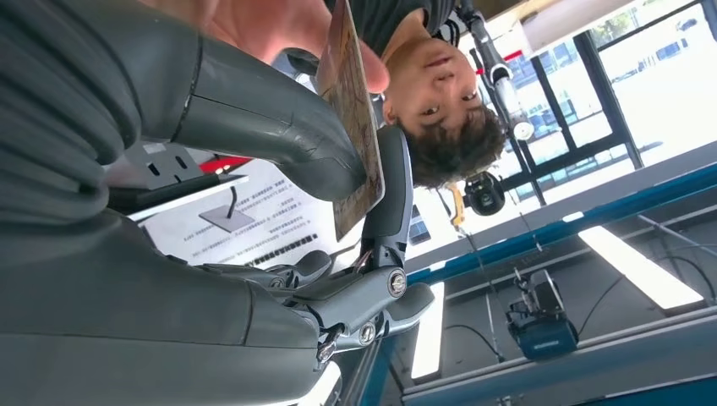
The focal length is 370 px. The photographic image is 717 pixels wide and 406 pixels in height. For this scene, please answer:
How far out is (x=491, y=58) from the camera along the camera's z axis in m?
1.547

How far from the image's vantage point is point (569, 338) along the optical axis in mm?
1673

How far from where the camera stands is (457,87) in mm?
638

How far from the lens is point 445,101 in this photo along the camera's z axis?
640 millimetres

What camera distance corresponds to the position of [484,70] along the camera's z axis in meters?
1.575

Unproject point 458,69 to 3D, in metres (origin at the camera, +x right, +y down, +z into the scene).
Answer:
(0.178, -0.242, 0.636)

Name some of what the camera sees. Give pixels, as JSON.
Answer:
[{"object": "brownish card", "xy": [355, 127]}]

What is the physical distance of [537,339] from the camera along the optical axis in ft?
5.627

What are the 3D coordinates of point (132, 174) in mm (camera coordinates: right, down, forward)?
(-605, -89, 973)

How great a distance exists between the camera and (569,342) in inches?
66.07

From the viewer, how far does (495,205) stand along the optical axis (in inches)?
72.95
